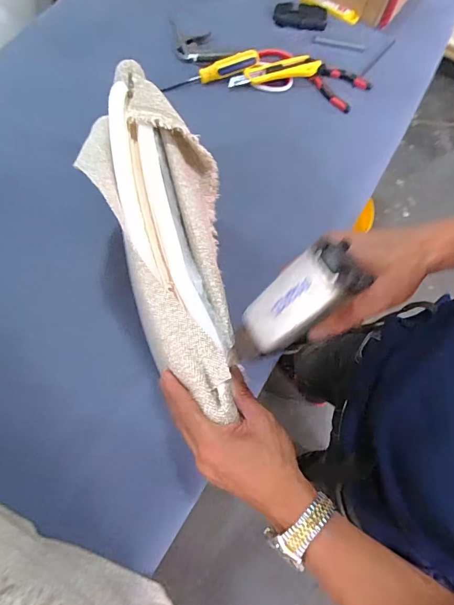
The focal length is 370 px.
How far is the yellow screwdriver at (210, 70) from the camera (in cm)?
70.2
